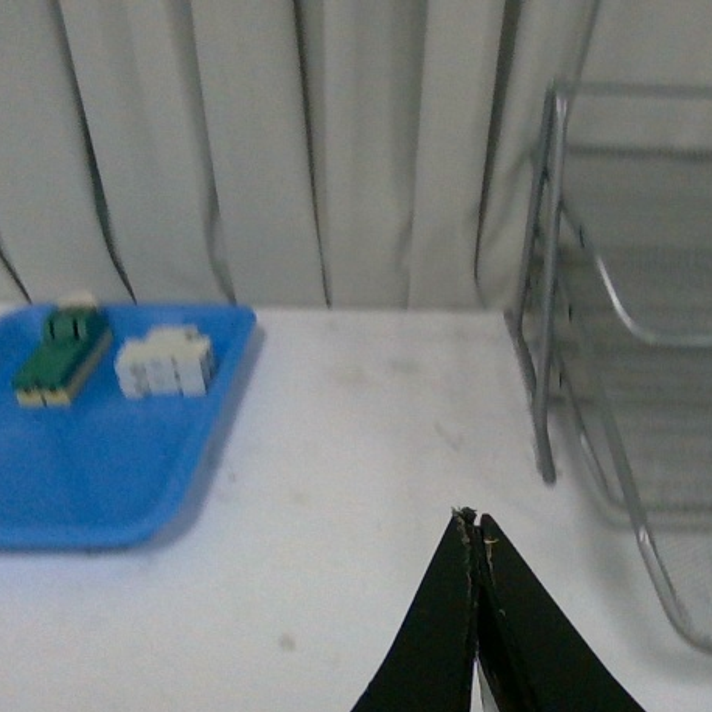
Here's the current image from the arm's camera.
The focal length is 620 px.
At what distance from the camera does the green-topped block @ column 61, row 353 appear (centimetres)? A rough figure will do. The depth is 56 cm.
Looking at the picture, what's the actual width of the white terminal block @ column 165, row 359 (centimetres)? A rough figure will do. Maybe 8 cm.
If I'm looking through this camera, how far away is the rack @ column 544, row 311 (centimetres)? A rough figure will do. The rack @ column 544, row 311 sits about 48 cm away.
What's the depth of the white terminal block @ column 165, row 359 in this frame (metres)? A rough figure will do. Roughly 0.54 m.
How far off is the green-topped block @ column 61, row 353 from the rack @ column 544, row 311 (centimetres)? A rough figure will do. I'd say 43 cm.
